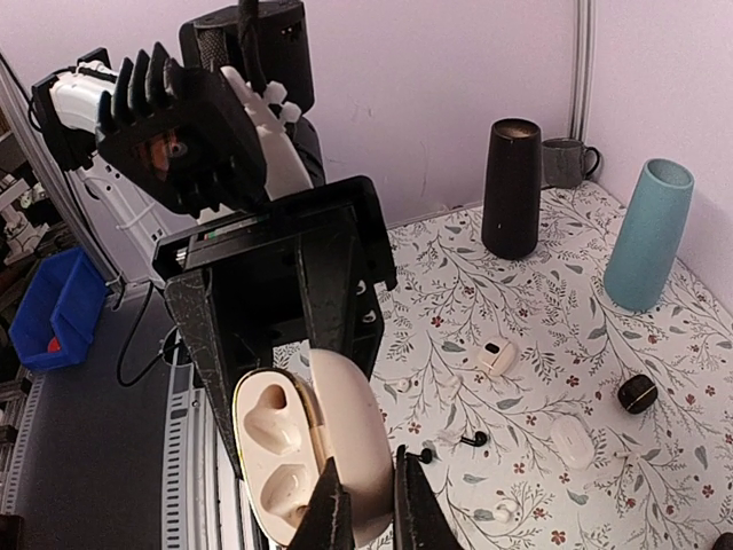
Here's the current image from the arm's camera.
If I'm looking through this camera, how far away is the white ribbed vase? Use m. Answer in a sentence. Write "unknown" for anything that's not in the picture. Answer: unknown
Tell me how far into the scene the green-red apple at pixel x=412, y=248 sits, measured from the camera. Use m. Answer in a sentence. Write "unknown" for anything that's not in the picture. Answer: unknown
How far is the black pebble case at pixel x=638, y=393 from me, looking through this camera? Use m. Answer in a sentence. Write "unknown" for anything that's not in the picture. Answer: The photo places the black pebble case at pixel x=638, y=393 at a depth of 0.377 m.
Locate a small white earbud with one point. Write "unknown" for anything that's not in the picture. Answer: x=501, y=515
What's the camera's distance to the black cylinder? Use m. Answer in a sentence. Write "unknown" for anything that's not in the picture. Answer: The black cylinder has a depth from the camera of 0.523 m.
